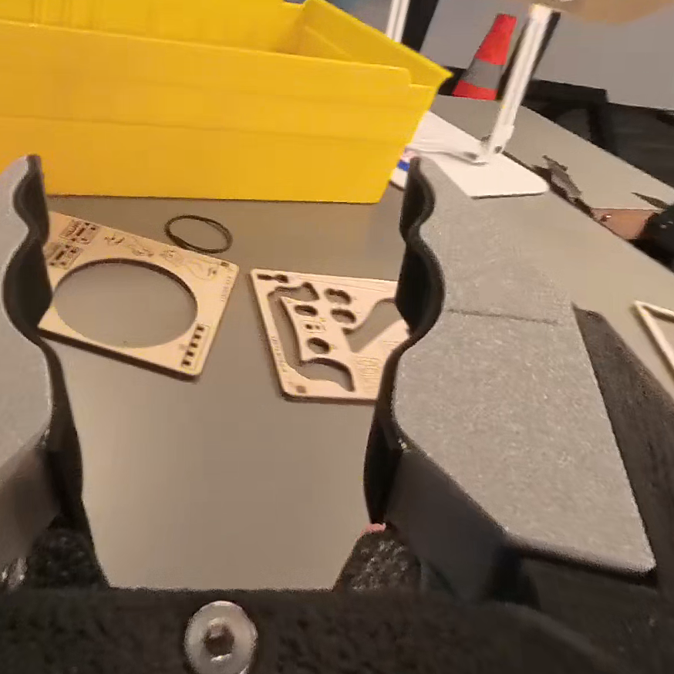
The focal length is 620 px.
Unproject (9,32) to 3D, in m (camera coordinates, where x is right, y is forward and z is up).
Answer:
(-0.154, 0.250, 0.142)

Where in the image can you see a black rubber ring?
[198, 232]

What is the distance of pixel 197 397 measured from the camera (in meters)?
0.25

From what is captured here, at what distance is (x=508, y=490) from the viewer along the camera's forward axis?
7.4 cm

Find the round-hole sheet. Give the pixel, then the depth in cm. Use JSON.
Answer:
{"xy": [127, 312], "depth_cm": 27.7}

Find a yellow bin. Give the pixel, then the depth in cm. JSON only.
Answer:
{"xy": [176, 104], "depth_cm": 31.6}

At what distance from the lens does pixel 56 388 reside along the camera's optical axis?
0.07 m

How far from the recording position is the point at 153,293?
29.3 centimetres

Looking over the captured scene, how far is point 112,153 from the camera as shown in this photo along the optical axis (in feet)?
1.06

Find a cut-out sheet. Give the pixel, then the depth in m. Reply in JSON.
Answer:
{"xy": [328, 336], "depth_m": 0.305}

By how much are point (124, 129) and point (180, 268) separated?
87mm

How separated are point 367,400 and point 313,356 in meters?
0.03

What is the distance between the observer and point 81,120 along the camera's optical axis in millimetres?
300

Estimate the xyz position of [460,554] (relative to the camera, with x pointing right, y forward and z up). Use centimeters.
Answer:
(1.2, 7.6, -2.2)

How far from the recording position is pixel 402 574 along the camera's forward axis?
6.5 cm

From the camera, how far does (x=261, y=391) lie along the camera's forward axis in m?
0.27
